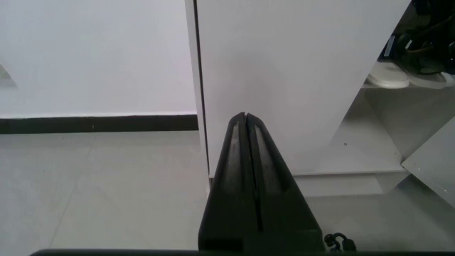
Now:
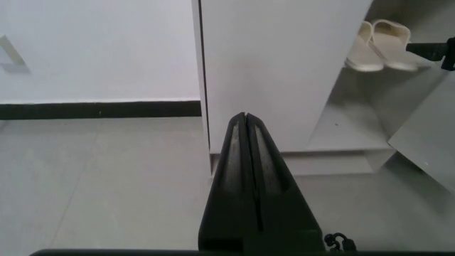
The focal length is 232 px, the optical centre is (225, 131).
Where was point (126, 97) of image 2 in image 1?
[120, 111]
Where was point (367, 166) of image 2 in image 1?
[378, 188]
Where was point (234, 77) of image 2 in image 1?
[236, 104]
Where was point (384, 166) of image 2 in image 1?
[396, 187]
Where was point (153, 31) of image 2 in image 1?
[148, 43]
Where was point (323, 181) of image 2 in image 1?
[331, 204]
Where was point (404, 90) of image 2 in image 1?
[423, 111]
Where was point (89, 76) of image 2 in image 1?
[80, 89]
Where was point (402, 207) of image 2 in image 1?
[417, 234]
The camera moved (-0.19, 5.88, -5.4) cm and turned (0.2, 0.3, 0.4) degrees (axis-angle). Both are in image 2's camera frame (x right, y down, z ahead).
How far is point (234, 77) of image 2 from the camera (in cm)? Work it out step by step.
Same point in image 1: (236, 104)
Lens distortion: small
With the camera's turn undone = (236, 104) rotated by (-0.2, -0.3, -0.4) degrees = (235, 105)
Disparity in y = 105 - 77 = 28 px
Pixels from centre = 105 - 131 = -26 px
Depth = (focal length * move down - pixels from centre * move ahead) / disparity = (232 * 5.88 - (-26) * (-5.4)) / 28 = (1364.16 - 140.4) / 28 = 1223.76 / 28 = 43.7 cm
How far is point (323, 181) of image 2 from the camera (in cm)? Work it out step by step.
Same point in image 1: (331, 204)
Lens distortion: small
With the camera's turn undone = (331, 204) rotated by (-0.2, -0.3, -0.4) degrees = (330, 204)
Disparity in y = 204 - 181 = 23 px
Pixels from centre = 204 - 131 = 73 px
Depth = (focal length * move down - pixels from centre * move ahead) / disparity = (232 * 5.88 - 73 * (-5.4)) / 23 = (1364.16 - (-394.2)) / 23 = 1758.36 / 23 = 76.5 cm
